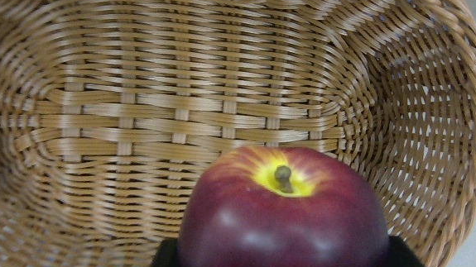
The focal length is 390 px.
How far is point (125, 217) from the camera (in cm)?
26.5
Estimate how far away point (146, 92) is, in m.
0.249
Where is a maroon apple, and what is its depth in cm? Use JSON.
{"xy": [283, 233], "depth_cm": 13.0}
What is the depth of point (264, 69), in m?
0.260
